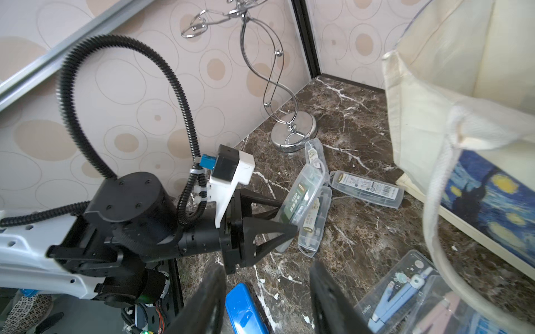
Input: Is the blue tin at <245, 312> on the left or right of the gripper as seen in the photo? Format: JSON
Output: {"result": "left"}
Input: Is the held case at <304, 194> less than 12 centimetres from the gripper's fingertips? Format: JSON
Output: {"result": false}
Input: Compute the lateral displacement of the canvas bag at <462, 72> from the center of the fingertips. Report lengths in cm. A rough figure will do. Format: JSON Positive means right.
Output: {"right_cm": 23}
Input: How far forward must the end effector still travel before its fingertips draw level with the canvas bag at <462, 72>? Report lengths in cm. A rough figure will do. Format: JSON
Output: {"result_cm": 19}
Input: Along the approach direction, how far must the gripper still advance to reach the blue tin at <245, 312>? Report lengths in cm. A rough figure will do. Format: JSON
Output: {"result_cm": 13}
